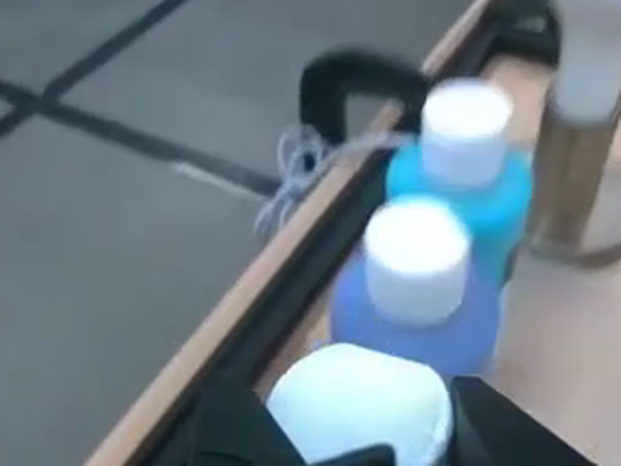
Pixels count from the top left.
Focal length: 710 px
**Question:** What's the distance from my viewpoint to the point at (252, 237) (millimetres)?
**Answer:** 1590

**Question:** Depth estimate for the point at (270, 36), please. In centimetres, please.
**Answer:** 215.6

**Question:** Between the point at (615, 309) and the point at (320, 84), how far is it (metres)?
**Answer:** 0.239

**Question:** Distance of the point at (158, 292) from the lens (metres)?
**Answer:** 1.501

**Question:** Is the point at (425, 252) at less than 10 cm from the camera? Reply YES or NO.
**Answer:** NO

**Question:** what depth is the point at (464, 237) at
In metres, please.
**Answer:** 0.180

